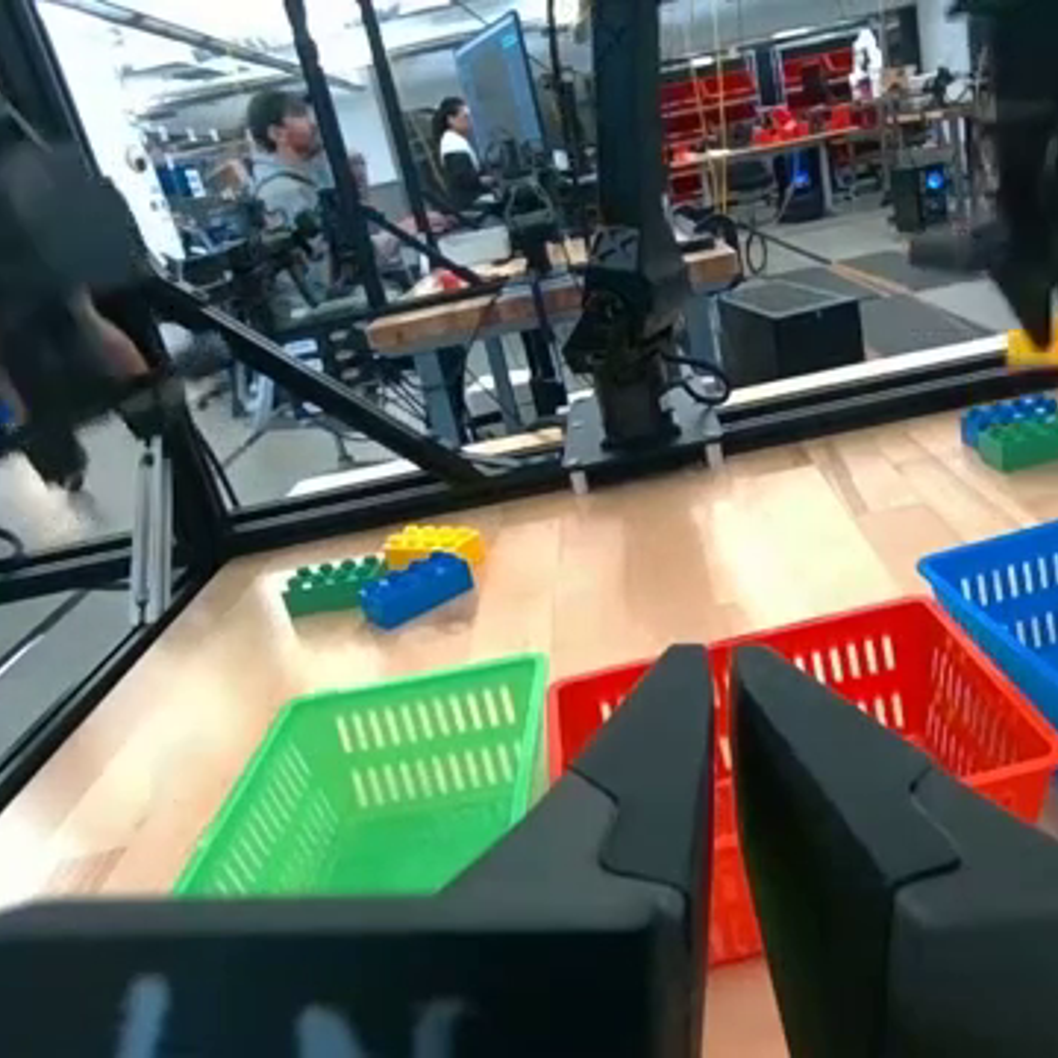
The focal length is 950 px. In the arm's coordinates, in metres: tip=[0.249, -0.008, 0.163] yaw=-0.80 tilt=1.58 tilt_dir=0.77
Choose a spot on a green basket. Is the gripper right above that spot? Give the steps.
Green basket: pixel (392, 774)
Going straight down, the gripper lands: below the image
Offset right in the image ≈ -0.146 m
Offset up in the image ≈ 0.240 m
Image right, in the arm's axes = (cos(yaw), sin(yaw)) = (cos(-0.80), sin(-0.80)) = (0.697, -0.717)
Image up, in the arm's axes = (-sin(yaw), cos(yaw)) = (0.717, 0.697)
Move = offset right × image right + offset up × image up = -0.146 × (0.697, -0.717) + 0.240 × (0.717, 0.697) = (0.070, 0.272) m
Target = tip + move = (0.249, -0.008) + (0.070, 0.272) = (0.319, 0.264) m
Length of the move = √(0.070² + 0.272²) = 0.281 m
Lined up (within 0.02 m)? 0.281 ≥ 0.02, so no
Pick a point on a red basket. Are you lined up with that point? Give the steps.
Red basket: pixel (889, 650)
Going straight down, the gripper lands: below the image
Offset right in the image ≈ 0.062 m
Offset up in the image ≈ 0.236 m
Image right, in the arm's axes = (cos(yaw), sin(yaw)) = (cos(-0.80), sin(-0.80)) = (0.697, -0.717)
Image up, in the arm's axes = (-sin(yaw), cos(yaw)) = (0.717, 0.697)
Move = offset right × image right + offset up × image up = 0.062 × (0.697, -0.717) + 0.236 × (0.717, 0.697) = (0.212, 0.120) m
Target = tip + move = (0.249, -0.008) + (0.212, 0.120) = (0.461, 0.112) m
Length of the move = √(0.212² + 0.120²) = 0.244 m
Lined up (within 0.02 m)? 0.244 ≥ 0.02, so no
